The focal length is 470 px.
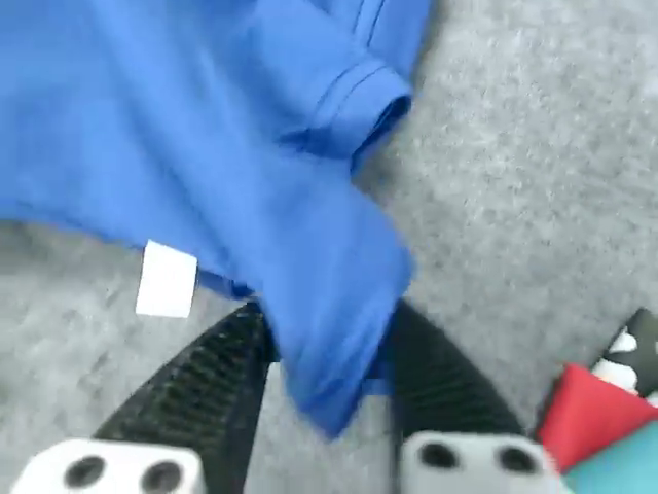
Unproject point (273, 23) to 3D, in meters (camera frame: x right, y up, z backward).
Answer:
(-0.015, 0.067, -0.145)

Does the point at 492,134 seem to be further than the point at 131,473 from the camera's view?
Yes

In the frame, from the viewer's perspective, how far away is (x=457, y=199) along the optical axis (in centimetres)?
17.7

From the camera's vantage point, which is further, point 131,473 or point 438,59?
point 438,59

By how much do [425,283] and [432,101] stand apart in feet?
0.224

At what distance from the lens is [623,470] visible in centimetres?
14.6

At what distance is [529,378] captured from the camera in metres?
0.186

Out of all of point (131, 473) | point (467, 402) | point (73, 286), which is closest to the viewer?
point (131, 473)

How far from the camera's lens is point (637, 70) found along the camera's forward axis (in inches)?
7.06

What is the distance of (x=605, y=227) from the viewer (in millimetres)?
184

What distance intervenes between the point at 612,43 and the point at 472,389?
0.155 meters

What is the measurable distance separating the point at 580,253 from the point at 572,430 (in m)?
0.066

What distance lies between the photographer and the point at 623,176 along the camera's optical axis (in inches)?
7.19

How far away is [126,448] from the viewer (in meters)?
0.076

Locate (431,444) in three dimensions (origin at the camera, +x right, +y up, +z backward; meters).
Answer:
(0.018, -0.034, -0.079)

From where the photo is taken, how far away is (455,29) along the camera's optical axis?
17.2cm

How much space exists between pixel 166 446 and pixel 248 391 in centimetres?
2.3
